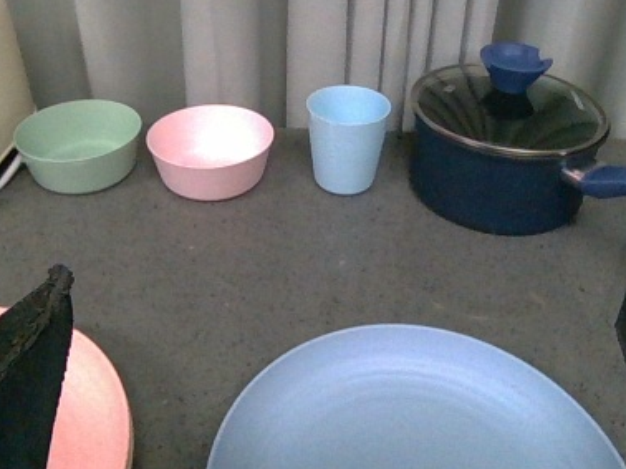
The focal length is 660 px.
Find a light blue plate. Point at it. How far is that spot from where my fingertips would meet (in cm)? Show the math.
Where the fingertips would meet: at (338, 299), depth ≈ 10.0 cm
Light blue plate: at (383, 431), depth ≈ 38.6 cm
Ahead = object depth - fingertip depth = 38.6 - 10.0 = 28.6 cm
Right of the fingertips ≈ 4.9 cm
Down from the fingertips ≈ 14.3 cm
Distance = sqrt(ahead^2 + right^2 + down^2) = sqrt(28.6^2 + 4.9^2 + 14.3^2) = 32.3 cm
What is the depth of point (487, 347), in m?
0.413
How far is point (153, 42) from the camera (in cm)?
69.4
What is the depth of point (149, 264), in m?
0.518
